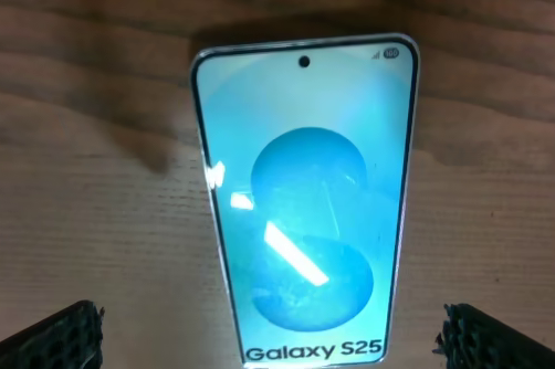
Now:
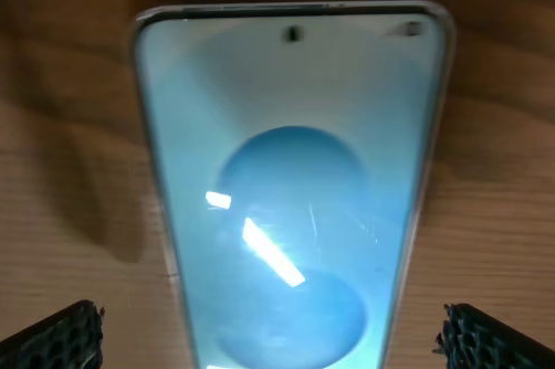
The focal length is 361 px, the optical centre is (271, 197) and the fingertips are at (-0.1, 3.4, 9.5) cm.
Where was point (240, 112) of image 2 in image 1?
[268, 118]
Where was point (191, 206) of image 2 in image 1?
[232, 192]
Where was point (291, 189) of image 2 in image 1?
[307, 175]
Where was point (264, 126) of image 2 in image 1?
[286, 128]
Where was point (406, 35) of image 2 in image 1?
[386, 58]
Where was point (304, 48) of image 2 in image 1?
[313, 70]
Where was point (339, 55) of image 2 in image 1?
[339, 74]
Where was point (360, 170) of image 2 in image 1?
[360, 158]
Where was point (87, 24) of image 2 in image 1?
[160, 62]
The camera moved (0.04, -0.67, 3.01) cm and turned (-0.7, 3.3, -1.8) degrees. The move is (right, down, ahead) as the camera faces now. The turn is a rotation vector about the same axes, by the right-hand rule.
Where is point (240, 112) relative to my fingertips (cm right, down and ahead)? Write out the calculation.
In image 1: (268, 118)
Lens distortion: small
Corrected for the turn = (268, 118) rotated by (0.7, -3.3, 1.8) degrees = (250, 113)
Disparity in x = 250 − 240 = 10 px
Pixels from centre = 250 − 271 = -21 px
Depth = (focal length × move right − pixels from centre × move ahead) / disparity = (361 × 0.04 − (-21) × 3.01) / 10 = (14.44 − (-63.21)) / 10 = 77.65 / 10 = 7.8 cm
Right of the camera = (x − centre x) × depth / focal length = (240 − 271) × 7.8 / 361 = -0.7 cm
Down from the camera = (y − centre y) × depth / focal length = (112 − 197) × 7.8 / 361 = -1.8 cm
Offset = (right, down, depth) − fingertips = (-0.7, -1.8, 7.8) − (-0.1, 3.4, 9.5) = (-0.6, -5.2, -1.7) cm
Between the fingers? no
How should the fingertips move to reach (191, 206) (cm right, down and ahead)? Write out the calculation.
In image 1: (232, 192)
Lens distortion: small
Corrected for the turn = (232, 192) rotated by (0.7, -3.3, 1.8) degrees = (211, 186)
Disparity in x = 211 − 191 = 20 px
Pixels from centre = 211 − 271 = -60 px
Depth = (focal length × move right − pixels from centre × move ahead) / disparity = (361 × 0.04 − (-60) × 3.01) / 20 = (14.44 − (-180.6)) / 20 = 195.04 / 20 = 9.8 cm
Right of the camera = (x − centre x) × depth / focal length = (191 − 271) × 9.8 / 361 = -2.2 cm
Down from the camera = (y − centre y) × depth / focal length = (206 − 197) × 9.8 / 361 = 0.2 cm
Offset = (right, down, depth) − fingertips = (-2.2, 0.2, 9.8) − (-0.1, 3.4, 9.5) = (-2.1, -3.2, 0.3) cm
Between the fingers? no
